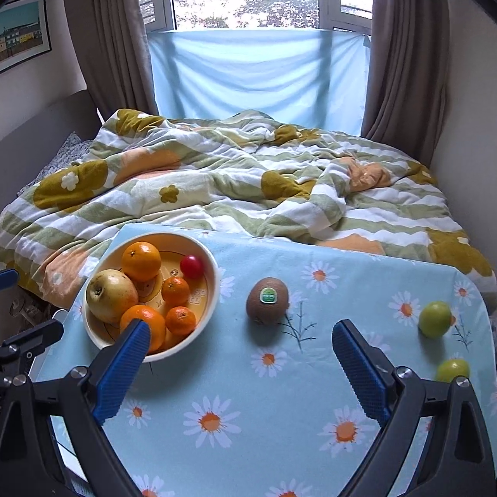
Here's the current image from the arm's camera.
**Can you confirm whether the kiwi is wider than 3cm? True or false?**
true

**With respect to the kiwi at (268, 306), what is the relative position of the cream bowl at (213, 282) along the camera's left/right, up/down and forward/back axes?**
6.5cm to the left; 2.5cm up; 2.5cm forward

